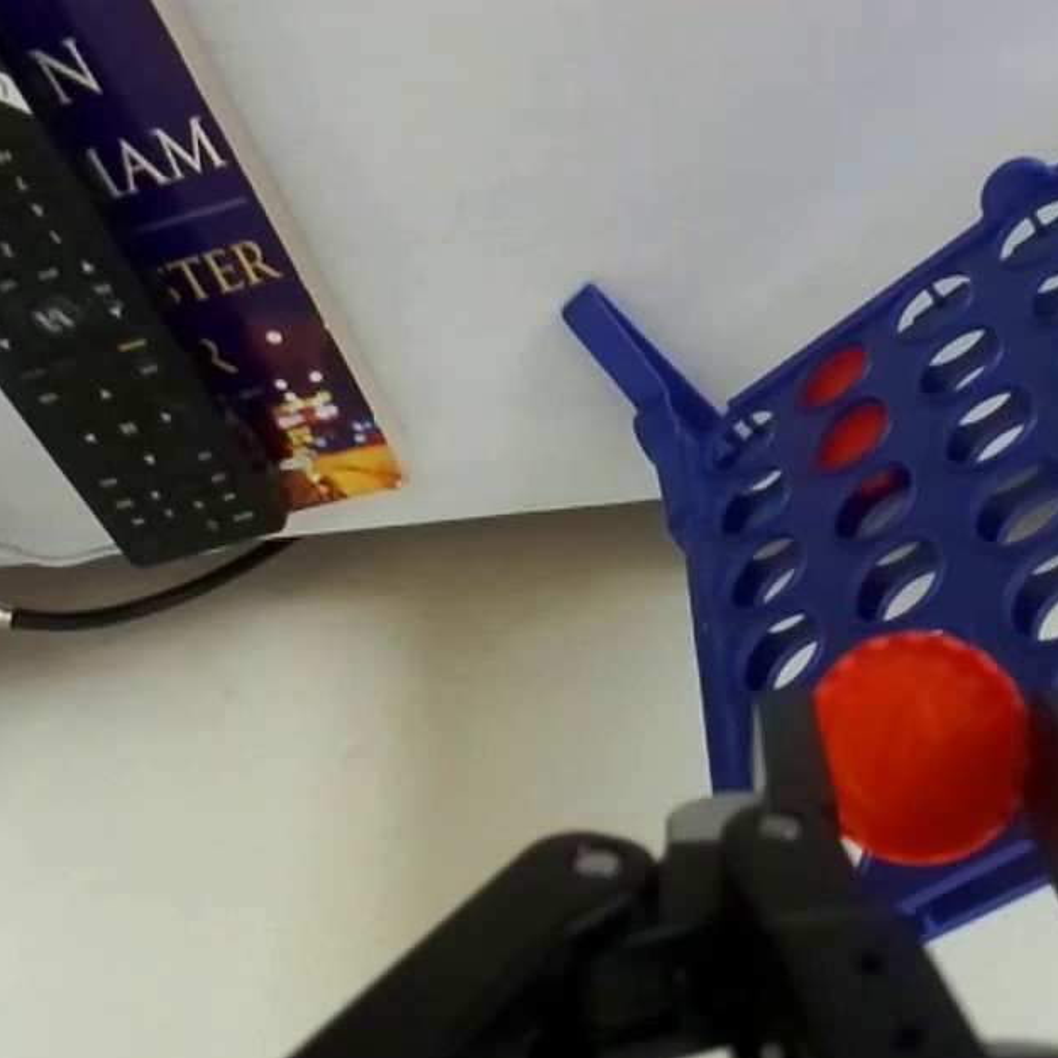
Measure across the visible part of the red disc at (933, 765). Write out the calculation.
Real size ≈ 3.1 cm
Edge pixels: (904, 632), (954, 862)
Size in the image = √((954 - 904)² + (862 - 632)²) = 235 px
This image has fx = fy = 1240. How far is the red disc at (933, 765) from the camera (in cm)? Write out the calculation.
Distance = focal length · real size / size in the image = 1240 · 3.1 / 235 = 16.4 cm
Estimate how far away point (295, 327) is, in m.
0.367
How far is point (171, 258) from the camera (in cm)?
34.7
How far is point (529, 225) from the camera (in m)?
0.396
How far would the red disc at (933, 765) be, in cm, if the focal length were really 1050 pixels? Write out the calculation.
Distance = focal length · real size / size in the image = 1050 · 3.1 / 235 = 13.9 cm
